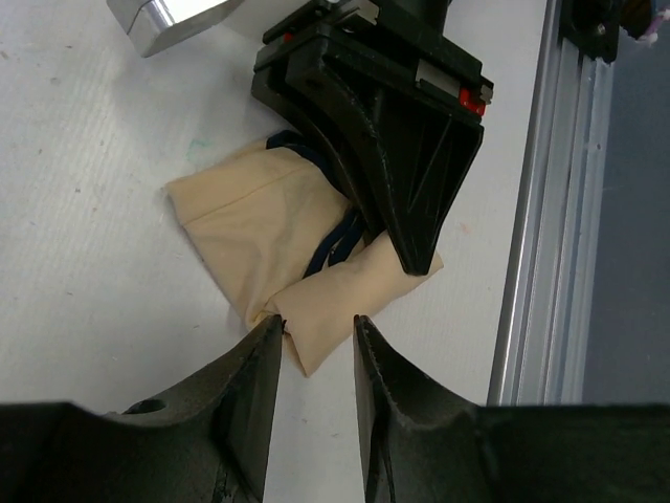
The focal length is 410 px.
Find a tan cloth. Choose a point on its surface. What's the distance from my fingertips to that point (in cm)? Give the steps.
Where the fingertips would meet: pixel (319, 322), depth ≈ 14.8 cm
Tan cloth: pixel (257, 214), depth ≈ 19.4 cm
Forward = object depth − fingertip depth = 19.4 − 14.8 = 4.6 cm
Right of the fingertips ≈ -3.2 cm
Down from the fingertips ≈ -4.4 cm
Straight-line distance = √(forward² + right² + down²) = √(4.6² + (-3.2)² + (-4.4)²) = 7.1 cm
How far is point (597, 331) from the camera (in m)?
0.335
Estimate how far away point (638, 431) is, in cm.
3.3
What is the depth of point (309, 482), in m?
0.211
